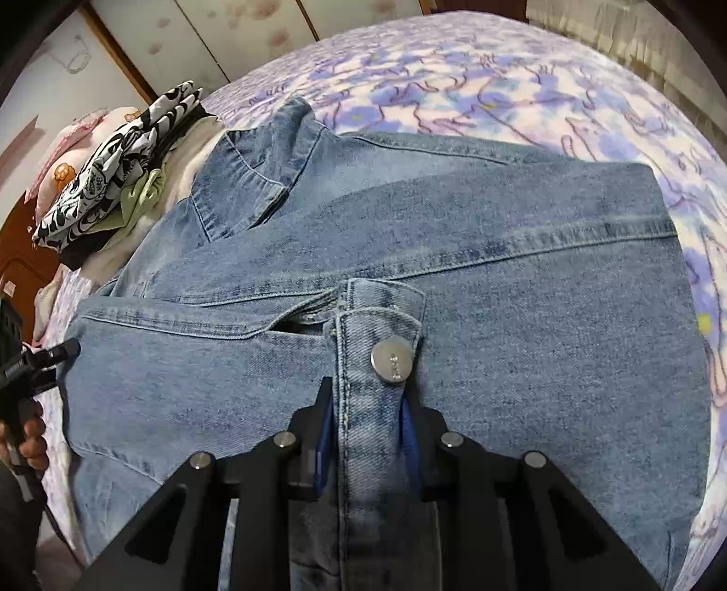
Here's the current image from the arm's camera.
### What distance is the denim jacket near x=502, y=281 from the camera at? Reply in plain English.
Its depth is about 4.7 inches.

### Find the real distance, not the image one, between the metal button near x=392, y=360 and the denim jacket near x=502, y=281. Reply in plain English.
Around 2.5 inches, point to point.

### Give me the range from the camera to pixel x=386, y=284. Reply in plain English.
It's roughly 5.3 inches from the lens.

